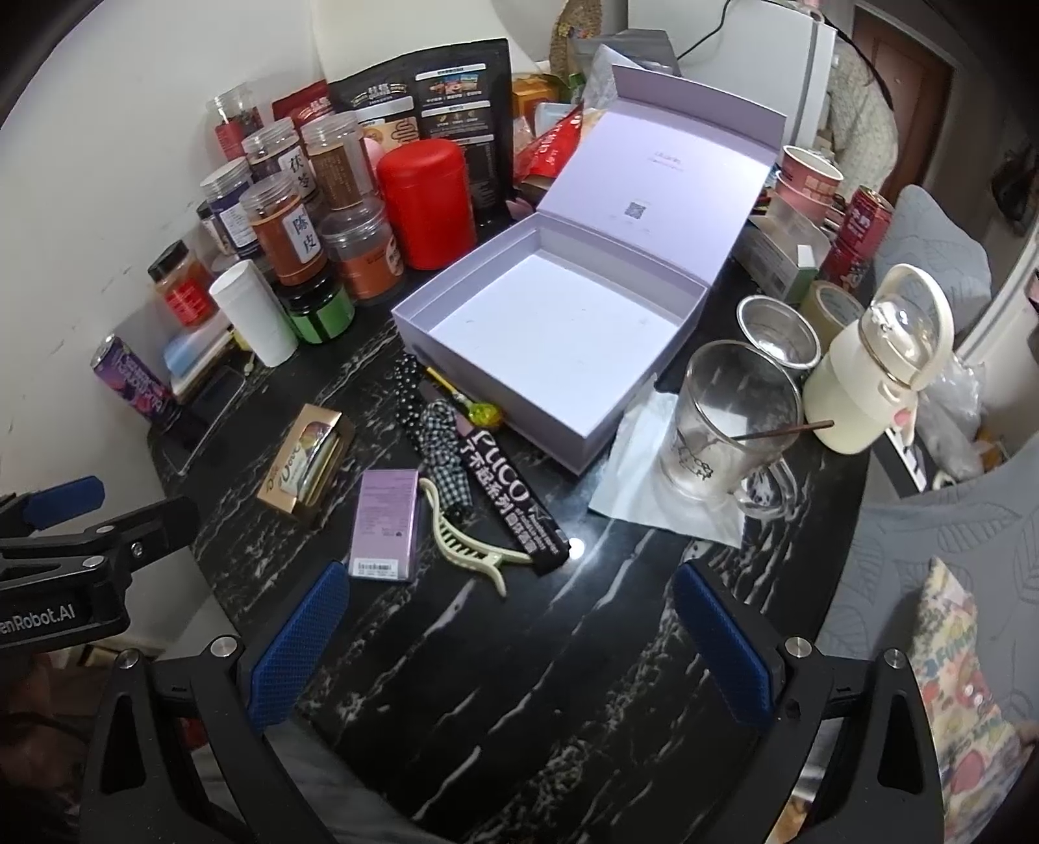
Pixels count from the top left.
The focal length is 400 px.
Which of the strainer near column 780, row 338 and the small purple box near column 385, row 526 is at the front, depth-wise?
The small purple box.
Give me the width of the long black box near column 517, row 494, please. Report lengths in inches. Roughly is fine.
About 1in.
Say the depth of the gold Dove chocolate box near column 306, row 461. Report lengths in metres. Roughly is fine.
About 0.31m.
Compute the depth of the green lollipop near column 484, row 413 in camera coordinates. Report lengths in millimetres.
About 328mm.
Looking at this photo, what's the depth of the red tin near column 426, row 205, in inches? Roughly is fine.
About 15in.
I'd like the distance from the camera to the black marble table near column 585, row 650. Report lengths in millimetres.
About 257mm.
